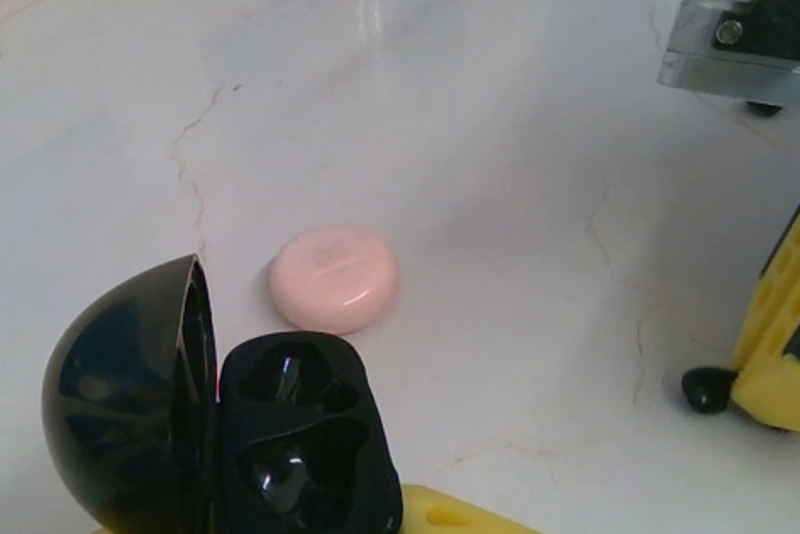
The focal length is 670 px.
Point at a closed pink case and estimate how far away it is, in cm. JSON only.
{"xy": [336, 278], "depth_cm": 24.7}
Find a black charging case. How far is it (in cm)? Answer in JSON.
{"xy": [304, 467], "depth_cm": 8.0}
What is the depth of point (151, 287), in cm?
8.1
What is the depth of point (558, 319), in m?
0.25
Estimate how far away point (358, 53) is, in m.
0.40
